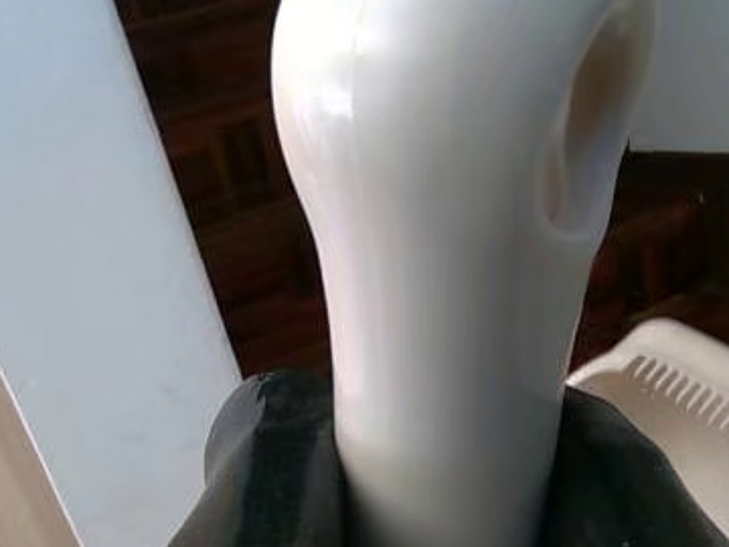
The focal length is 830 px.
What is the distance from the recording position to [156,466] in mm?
585

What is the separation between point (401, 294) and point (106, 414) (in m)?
0.54

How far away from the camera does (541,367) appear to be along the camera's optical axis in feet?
0.22

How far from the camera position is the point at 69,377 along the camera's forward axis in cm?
55.2

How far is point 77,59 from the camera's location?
1.714 feet

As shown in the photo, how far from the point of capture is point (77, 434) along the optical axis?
0.56 metres

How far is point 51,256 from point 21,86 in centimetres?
10.4

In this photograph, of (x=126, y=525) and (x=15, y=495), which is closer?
(x=126, y=525)

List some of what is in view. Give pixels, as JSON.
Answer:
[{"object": "broom handle", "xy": [456, 274]}]

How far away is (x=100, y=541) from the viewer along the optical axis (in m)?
0.58

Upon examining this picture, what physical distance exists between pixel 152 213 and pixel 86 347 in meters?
0.10

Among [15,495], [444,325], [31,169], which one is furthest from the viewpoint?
[15,495]

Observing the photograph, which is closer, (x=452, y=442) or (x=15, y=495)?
(x=452, y=442)

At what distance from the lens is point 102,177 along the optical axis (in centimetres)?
53.9

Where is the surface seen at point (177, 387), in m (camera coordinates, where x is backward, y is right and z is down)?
(-0.580, -0.132, 0.081)

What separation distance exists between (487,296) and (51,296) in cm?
52.1

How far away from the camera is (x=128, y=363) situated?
0.56 meters

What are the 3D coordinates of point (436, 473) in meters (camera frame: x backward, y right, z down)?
(-0.069, 0.006, 0.017)
